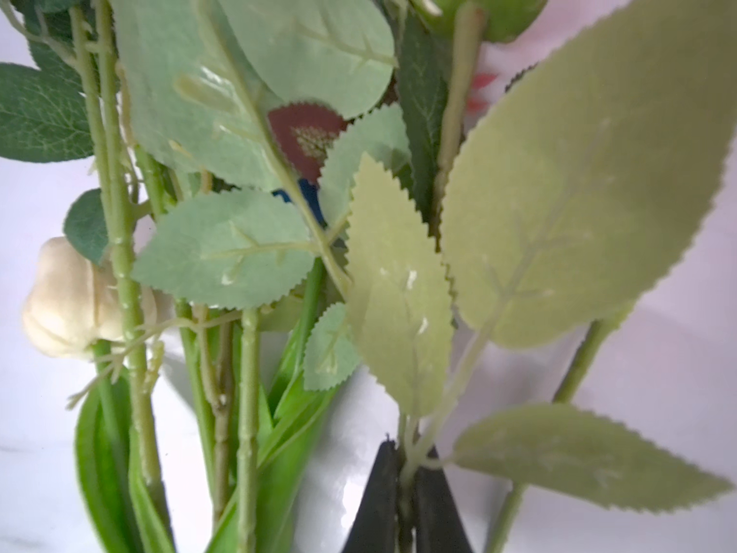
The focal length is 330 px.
Is the thin stem seen at (249, 469) sitting left or right of the fingertips?
Answer:
Left
Give the depth of the thin stem seen at (249, 469) relative to the camera.
Answer:
91 millimetres
